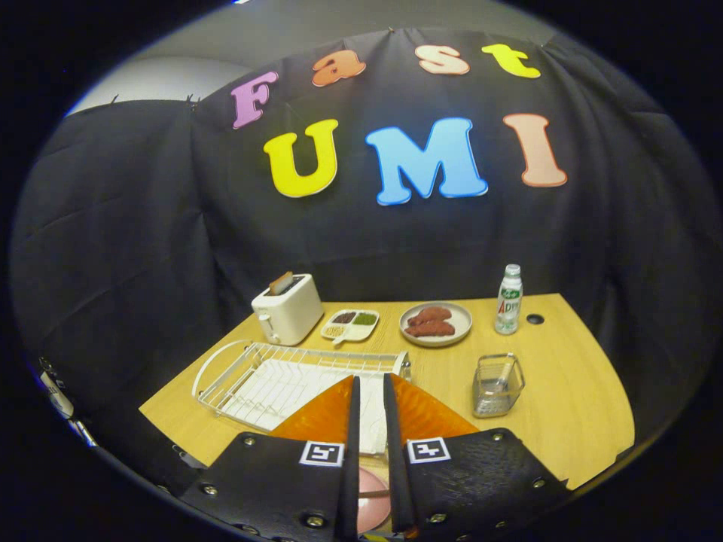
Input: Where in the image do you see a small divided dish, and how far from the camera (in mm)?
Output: (350, 324), 701 mm
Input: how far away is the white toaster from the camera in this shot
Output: 624 mm.
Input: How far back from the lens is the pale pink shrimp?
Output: No pale pink shrimp visible.
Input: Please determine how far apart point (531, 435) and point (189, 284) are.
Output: 1255 mm.
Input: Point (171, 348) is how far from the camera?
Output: 771 mm.
